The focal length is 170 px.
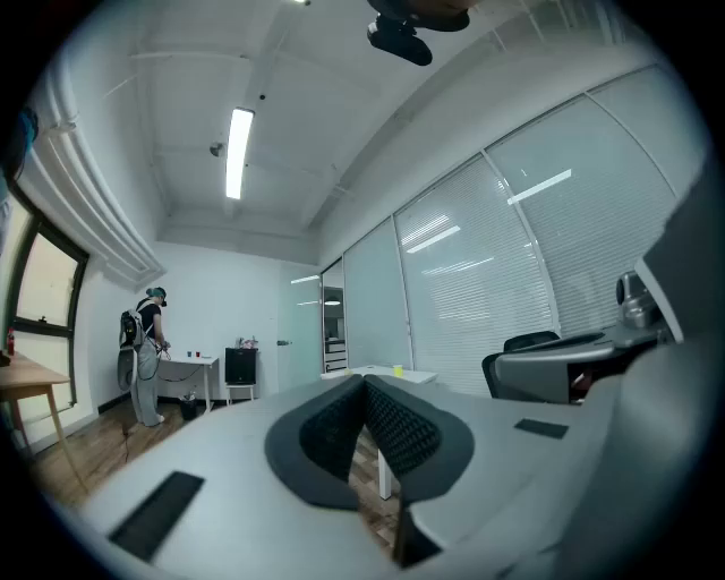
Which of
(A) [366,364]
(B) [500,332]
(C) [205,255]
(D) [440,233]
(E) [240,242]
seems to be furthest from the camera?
(E) [240,242]

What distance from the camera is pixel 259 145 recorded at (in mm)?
1724

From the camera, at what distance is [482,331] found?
1.03 m

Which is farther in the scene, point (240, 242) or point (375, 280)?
point (240, 242)

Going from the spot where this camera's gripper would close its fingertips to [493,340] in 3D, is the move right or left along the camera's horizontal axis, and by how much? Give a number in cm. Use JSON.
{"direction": "right", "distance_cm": 87.7}

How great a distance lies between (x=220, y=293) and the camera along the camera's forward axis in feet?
7.32

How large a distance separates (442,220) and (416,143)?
3.732 feet

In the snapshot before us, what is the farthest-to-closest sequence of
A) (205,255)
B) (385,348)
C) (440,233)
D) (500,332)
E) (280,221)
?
1. (280,221)
2. (205,255)
3. (385,348)
4. (440,233)
5. (500,332)

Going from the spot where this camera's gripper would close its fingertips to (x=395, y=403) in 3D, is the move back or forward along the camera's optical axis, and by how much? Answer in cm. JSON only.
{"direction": "back", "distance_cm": 3.4}

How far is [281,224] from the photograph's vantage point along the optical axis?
3.30 meters

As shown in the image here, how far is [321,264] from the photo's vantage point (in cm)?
339.4

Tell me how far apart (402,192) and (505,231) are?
3.890 ft

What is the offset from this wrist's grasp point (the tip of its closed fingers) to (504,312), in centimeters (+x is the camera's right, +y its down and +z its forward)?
(92.9, 10.7, 81.7)

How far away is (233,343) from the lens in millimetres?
2161

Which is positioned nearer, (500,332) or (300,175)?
(500,332)

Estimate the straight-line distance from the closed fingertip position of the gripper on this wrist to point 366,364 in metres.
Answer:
2.03

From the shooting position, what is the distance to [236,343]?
6.976ft

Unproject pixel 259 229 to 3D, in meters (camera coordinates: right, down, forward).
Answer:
(-2.003, -1.152, 2.985)

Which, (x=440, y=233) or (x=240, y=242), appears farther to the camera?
(x=240, y=242)

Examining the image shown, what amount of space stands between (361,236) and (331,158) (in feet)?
4.40

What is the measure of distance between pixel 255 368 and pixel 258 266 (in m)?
1.69

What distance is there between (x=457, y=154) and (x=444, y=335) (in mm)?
1622

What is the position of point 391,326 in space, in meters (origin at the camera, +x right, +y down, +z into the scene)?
(0.303, 0.402, 1.715)

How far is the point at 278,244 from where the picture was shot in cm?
315.0

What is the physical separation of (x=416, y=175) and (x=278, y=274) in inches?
104.59

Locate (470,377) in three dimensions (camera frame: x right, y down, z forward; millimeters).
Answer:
(785, 651, 1029)

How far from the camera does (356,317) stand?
222.1 centimetres
